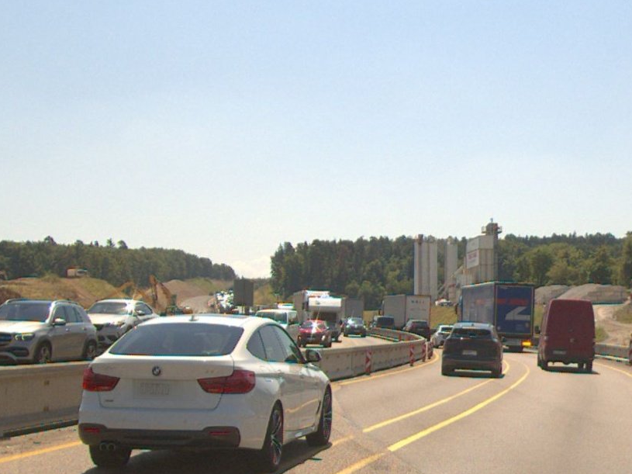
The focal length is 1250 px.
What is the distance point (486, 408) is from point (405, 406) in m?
1.56

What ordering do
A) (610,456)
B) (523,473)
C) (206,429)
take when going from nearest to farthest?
1. (206,429)
2. (523,473)
3. (610,456)

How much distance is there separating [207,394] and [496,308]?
216ft

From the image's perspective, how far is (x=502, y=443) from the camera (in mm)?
16126

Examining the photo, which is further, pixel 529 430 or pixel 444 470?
pixel 529 430

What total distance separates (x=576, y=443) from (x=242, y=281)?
2514 inches

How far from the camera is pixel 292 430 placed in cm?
1325

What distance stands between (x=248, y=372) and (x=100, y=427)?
57.2 inches

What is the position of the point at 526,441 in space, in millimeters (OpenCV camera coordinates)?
(2794, 2610, 16483)

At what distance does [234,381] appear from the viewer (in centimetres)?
1124

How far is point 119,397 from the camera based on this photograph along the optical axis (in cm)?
1100

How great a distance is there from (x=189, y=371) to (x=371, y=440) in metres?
5.43

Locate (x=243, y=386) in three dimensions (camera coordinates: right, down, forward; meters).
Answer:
(-0.64, 1.28, 11.35)

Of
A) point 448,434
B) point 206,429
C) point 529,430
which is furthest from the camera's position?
point 529,430

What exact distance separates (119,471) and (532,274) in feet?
216

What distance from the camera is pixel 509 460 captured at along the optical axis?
14006 mm

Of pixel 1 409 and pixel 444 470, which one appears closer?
pixel 444 470

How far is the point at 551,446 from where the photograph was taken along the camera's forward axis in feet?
52.1

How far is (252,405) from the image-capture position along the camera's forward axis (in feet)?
37.6

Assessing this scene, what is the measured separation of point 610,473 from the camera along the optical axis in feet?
43.0

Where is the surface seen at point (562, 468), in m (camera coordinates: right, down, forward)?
(2.68, 2.41, 13.38)

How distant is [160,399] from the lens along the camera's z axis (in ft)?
35.5

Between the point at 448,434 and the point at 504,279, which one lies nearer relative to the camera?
the point at 448,434
